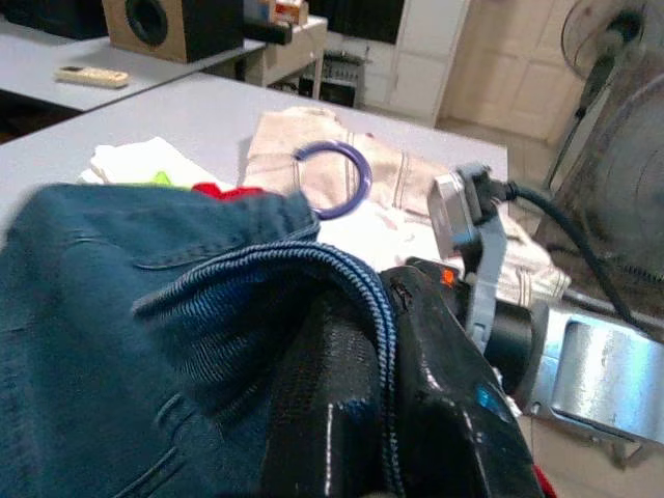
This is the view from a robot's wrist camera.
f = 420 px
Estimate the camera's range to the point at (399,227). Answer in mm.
Close to 455 mm.
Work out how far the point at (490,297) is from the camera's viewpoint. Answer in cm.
It's about 21 cm away.
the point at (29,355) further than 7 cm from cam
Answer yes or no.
Yes
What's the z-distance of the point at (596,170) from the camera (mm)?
Looks like 1051 mm.
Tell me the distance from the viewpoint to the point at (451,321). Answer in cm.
Looks like 7 cm.
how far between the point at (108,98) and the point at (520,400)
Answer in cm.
Somewhere around 89 cm.
